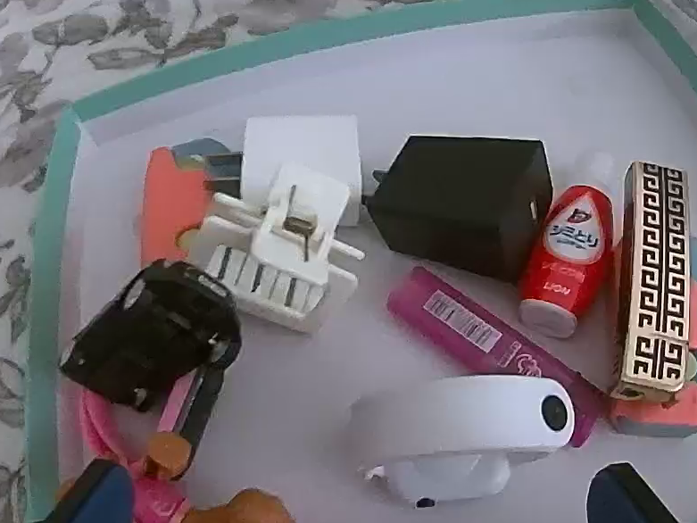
**Is the black charger cube at (468, 204) under 4 centimetres across? True or false?**
False

**Hey, the place where the small red bottle at (571, 257) is: how would the black charger cube at (468, 204) have to move to get there, in the camera's left/right, up/down and forward/back? [cm]**
3.7 centimetres to the right / 1.5 centimetres down / 0.7 centimetres forward

